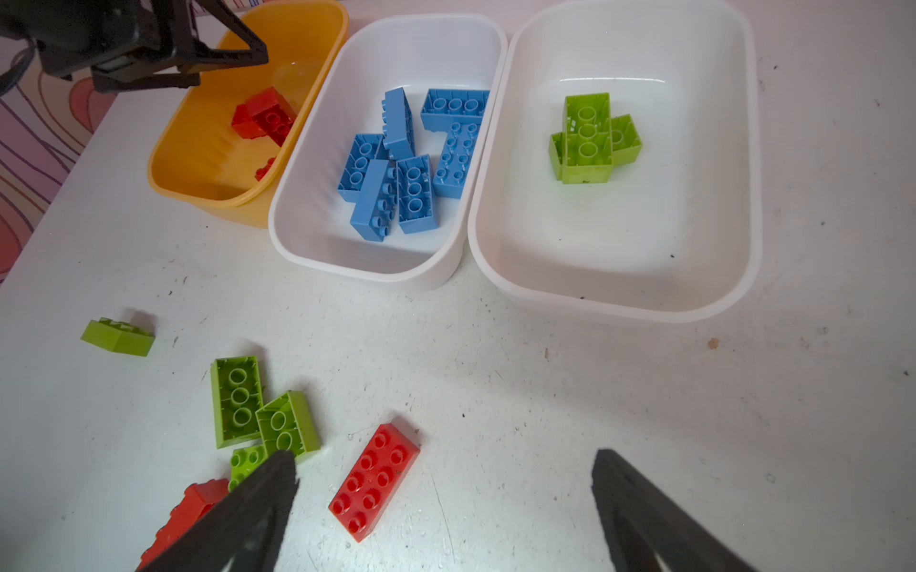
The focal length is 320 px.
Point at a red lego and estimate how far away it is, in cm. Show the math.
Location: (272, 112)
Edge pixels: (260, 127), (286, 100)
Size in the image = √((286 − 260)² + (127 − 100)²) = 37 px
True size ≈ 4.1 cm
Distance = focal length × true size ÷ size in the image = 320 × 4.1 ÷ 37 = 35.5 cm
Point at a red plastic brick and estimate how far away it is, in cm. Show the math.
Location: (370, 485)
Edge pixels: (352, 469), (393, 495)
Size in the image = √((393 − 352)² + (495 − 469)²) = 49 px
True size ≈ 3.4 cm
Distance = focal length × true size ÷ size in the image = 320 × 3.4 ÷ 49 = 22.2 cm
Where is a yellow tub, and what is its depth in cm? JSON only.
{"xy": [205, 163], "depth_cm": 36.9}
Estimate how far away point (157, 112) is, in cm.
47.0
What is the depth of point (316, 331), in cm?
29.4
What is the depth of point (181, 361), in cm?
31.8
